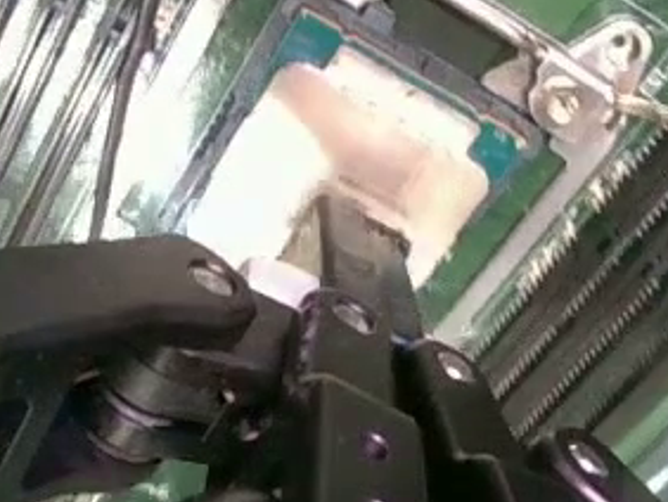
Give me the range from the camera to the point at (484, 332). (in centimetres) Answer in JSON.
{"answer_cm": 18.9}

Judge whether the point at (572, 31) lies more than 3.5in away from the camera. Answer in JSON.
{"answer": true}

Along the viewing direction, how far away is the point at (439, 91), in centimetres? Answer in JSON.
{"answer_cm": 16.3}

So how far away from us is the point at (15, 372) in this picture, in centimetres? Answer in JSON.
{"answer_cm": 8.8}

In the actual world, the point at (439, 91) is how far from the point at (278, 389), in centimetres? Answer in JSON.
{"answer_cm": 7.1}

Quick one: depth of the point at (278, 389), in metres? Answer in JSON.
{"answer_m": 0.112}

